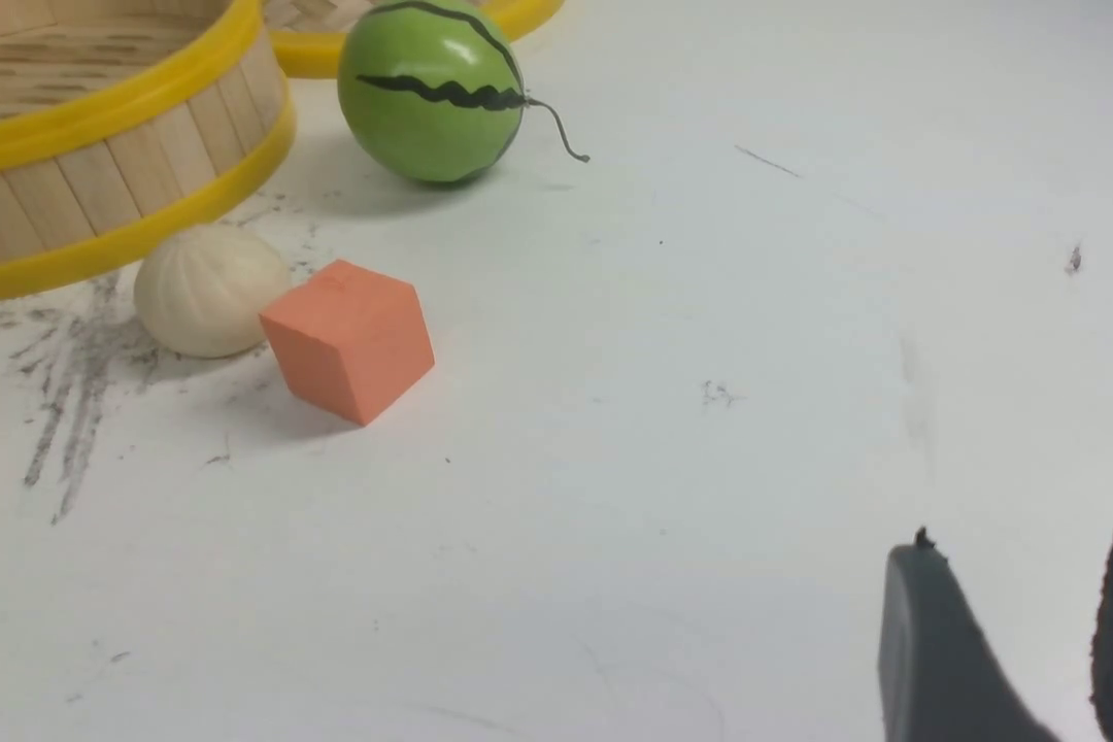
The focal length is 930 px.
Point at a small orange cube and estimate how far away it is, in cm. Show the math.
Pixel: (343, 323)
Edge pixels: (288, 385), (417, 297)
Size in pixels = sqrt((417 - 288)^2 + (385 - 297)^2) = 156 px
Actual size: about 5.3 cm
Depth = focal length * actual size / size in pixels = 930 * 5.3 / 156 = 31.6 cm
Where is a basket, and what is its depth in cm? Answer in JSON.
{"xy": [137, 116], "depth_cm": 36.0}
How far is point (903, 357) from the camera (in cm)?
32.0
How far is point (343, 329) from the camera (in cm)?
29.2
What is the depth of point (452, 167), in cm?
39.1
